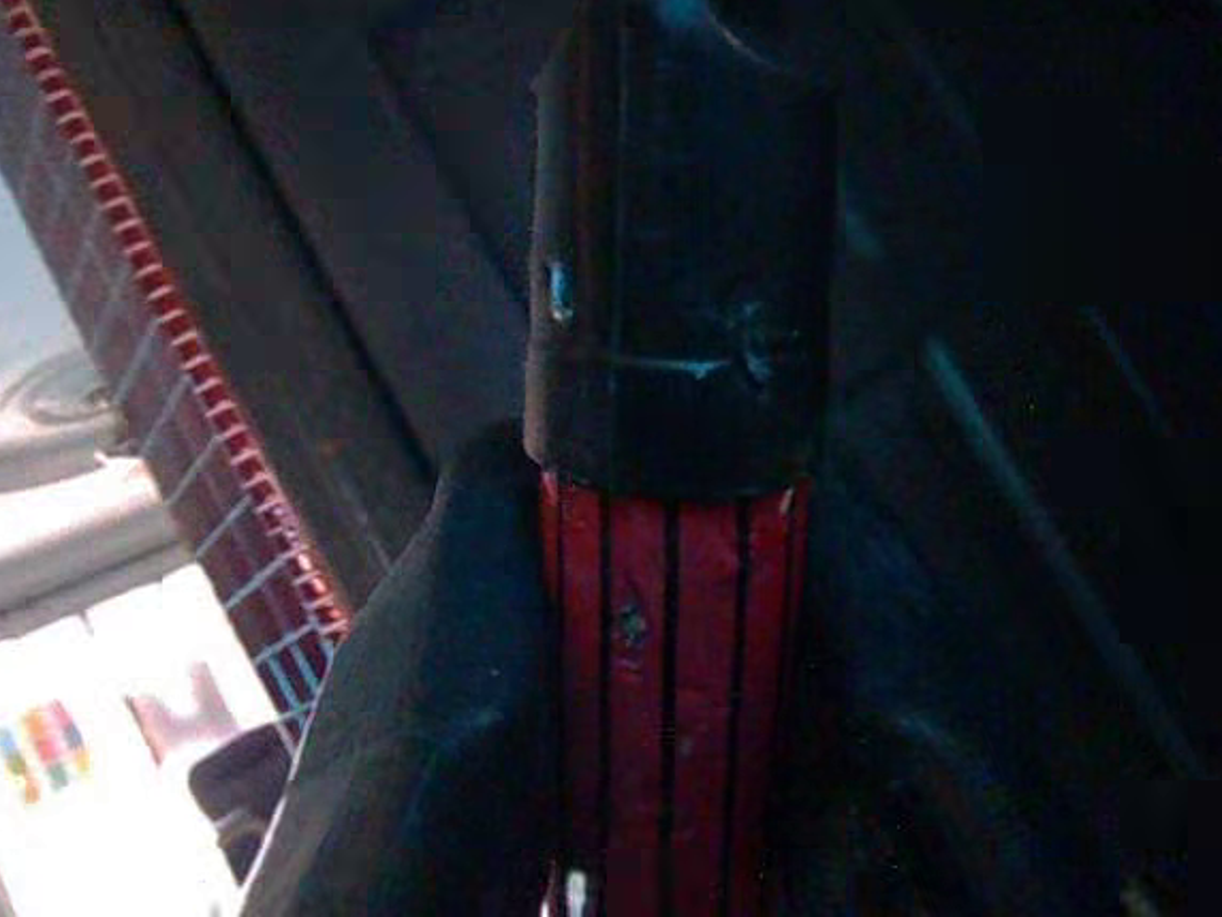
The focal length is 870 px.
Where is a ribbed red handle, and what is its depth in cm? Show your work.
Pixel: (674, 595)
Edge pixels: (562, 695), (782, 695)
Span in the image = 782 - 562 = 220 px
Actual span ≈ 1.7 cm
Distance = focal length × actual span / span in the image = 870 × 1.7 / 220 = 6.7 cm
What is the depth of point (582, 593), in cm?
6.6
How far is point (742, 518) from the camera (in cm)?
6.3
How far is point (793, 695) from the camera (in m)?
0.066
